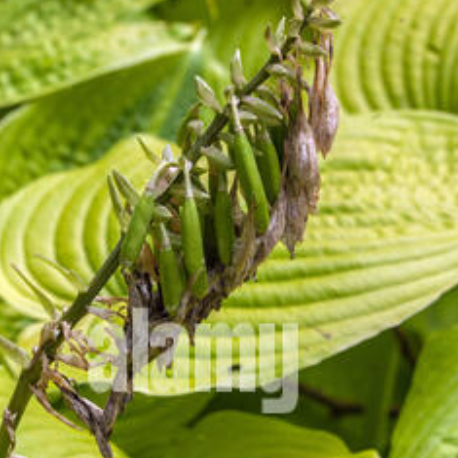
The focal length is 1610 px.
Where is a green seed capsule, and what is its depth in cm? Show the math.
Position in the image: (193, 240)
Opposite edges: (186, 166), (199, 297)
Size in the image = √((199 - 186)² + (297 - 166)²) = 132 px
True size ≈ 4.3 cm
Depth = focal length · true size / size in the image = 1610 · 4.3 / 132 = 52.4 cm
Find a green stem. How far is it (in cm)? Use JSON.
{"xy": [2, 453], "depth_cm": 59.1}
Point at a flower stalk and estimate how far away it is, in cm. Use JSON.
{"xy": [172, 266], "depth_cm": 53.5}
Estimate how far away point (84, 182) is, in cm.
81.9
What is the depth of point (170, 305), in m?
0.540
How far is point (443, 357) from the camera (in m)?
0.757
